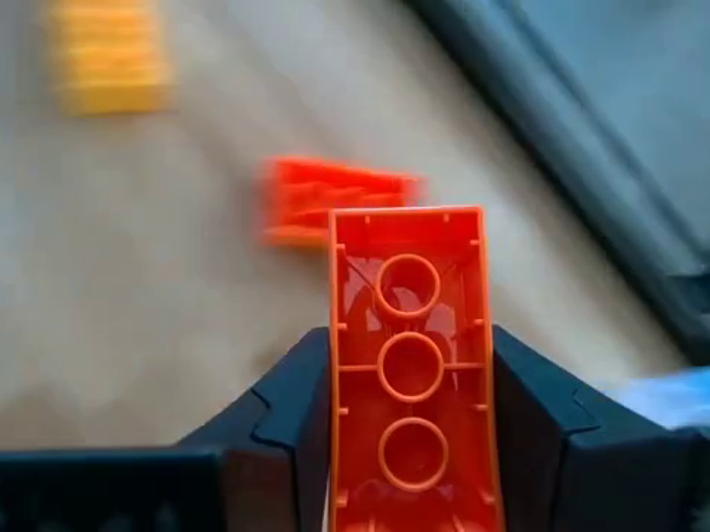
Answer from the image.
The depth of the point at (x=284, y=36) is 22.7 centimeters.
Looking at the point at (x=312, y=483) and the point at (x=185, y=117), the one further back is the point at (x=185, y=117).
Weighing the point at (x=524, y=340) against the orange-red block near (x=408, y=368) for camera distance, the nearer is the orange-red block near (x=408, y=368).
